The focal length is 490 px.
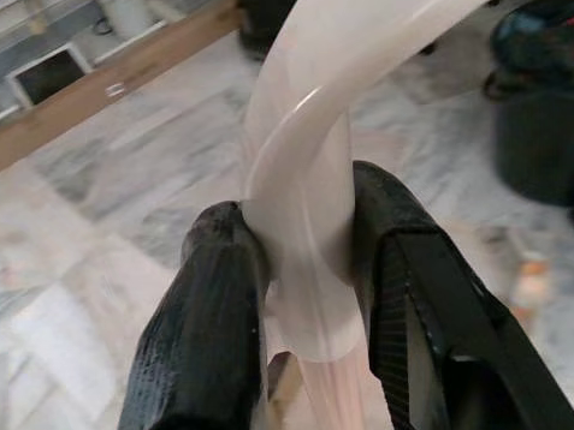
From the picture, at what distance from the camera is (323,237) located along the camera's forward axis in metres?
0.09

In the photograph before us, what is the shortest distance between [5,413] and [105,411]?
228mm

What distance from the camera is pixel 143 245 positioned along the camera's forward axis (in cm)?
114.0

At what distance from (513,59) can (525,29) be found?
67mm

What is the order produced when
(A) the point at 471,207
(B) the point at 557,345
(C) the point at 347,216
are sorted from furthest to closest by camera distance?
(A) the point at 471,207, (B) the point at 557,345, (C) the point at 347,216

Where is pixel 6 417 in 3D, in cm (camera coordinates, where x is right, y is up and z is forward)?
(-55.8, -40.4, 92.1)

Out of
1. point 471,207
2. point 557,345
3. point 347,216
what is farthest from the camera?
point 471,207

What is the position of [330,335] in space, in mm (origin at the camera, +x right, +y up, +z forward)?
(10, -27, 109)

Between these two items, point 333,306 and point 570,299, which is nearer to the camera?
point 333,306

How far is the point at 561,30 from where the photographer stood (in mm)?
892

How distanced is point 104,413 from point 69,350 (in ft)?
0.60

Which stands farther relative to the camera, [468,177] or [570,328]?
[468,177]

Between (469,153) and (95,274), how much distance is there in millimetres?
894

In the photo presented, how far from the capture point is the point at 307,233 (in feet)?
0.28

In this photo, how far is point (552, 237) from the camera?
0.93m

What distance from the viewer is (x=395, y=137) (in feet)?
3.88

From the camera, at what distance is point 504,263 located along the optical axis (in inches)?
35.81

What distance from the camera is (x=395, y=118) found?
122.8cm

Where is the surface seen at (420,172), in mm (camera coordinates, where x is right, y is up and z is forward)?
(292, 93, 1090)

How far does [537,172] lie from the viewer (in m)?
0.93

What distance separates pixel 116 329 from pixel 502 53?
921mm

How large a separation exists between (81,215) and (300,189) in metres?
1.31

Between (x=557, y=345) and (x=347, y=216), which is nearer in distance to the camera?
(x=347, y=216)
